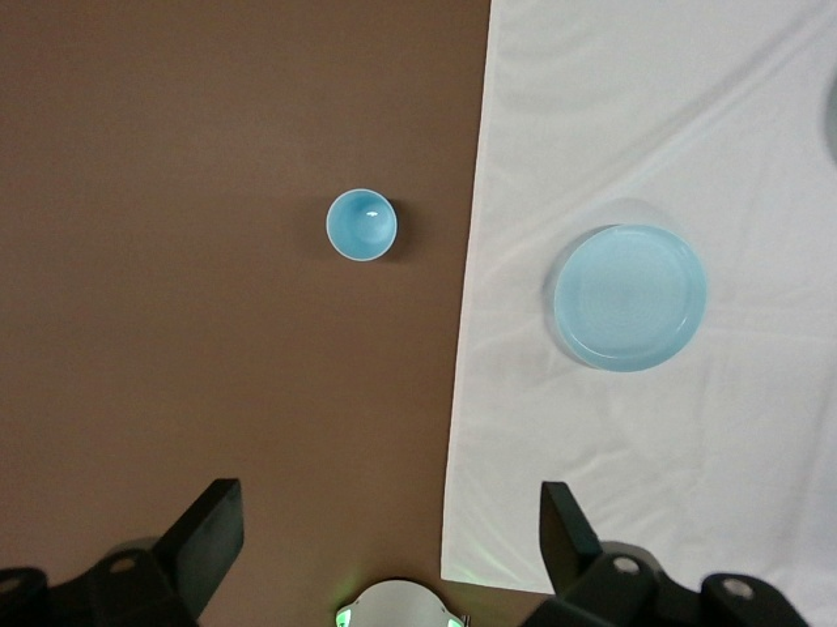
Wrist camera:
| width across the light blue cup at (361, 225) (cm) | 8.4 |
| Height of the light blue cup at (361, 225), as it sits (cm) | 2.9 |
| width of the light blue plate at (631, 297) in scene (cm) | 18.1 |
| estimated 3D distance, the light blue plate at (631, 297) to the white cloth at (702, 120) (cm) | 21.7 |
